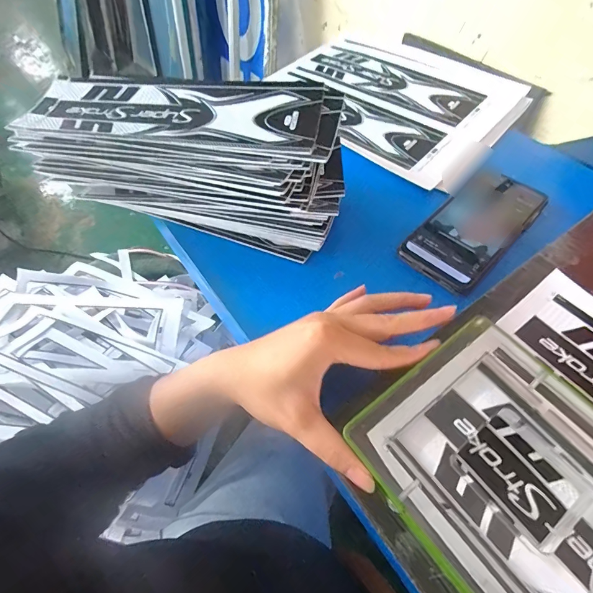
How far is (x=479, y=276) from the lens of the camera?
33.9cm

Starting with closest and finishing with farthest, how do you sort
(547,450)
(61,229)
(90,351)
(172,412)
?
(547,450), (172,412), (90,351), (61,229)

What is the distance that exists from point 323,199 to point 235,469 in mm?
435

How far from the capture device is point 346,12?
4.217 feet

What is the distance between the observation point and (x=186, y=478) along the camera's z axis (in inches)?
25.05

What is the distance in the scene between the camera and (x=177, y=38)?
1721 mm

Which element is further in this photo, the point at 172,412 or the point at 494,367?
the point at 172,412

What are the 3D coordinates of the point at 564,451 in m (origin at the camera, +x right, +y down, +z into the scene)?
(0.167, 0.097, 0.232)

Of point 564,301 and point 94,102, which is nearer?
point 564,301

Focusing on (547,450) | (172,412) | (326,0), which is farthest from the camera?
(326,0)

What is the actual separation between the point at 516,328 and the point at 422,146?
264 millimetres

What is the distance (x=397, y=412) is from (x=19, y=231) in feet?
8.126

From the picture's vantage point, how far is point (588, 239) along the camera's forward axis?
1.122ft

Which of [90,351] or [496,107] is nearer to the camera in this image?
[496,107]

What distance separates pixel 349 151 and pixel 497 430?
0.300 meters

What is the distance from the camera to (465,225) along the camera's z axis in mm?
371

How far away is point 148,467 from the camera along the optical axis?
1.873ft

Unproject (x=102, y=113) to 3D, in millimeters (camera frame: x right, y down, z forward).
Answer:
(-189, -178, 355)

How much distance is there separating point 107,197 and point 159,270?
495 millimetres

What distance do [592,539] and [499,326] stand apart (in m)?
0.141

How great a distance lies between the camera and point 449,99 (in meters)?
0.501

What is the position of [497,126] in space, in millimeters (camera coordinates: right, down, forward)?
(254, -214, 465)

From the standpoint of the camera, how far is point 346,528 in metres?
0.559
